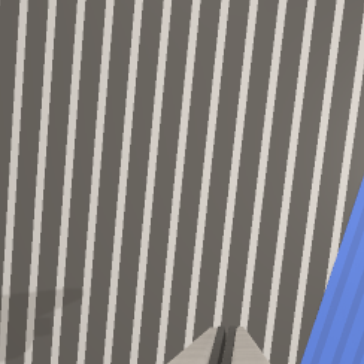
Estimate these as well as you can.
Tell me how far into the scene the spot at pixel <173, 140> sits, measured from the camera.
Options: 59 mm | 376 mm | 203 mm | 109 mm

203 mm

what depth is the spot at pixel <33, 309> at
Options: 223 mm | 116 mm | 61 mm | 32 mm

223 mm

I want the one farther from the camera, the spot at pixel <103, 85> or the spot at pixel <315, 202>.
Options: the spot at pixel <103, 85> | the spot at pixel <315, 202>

the spot at pixel <103, 85>

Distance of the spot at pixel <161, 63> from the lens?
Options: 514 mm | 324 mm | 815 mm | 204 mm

204 mm

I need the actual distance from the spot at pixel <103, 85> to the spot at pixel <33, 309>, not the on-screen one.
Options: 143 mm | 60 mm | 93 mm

143 mm

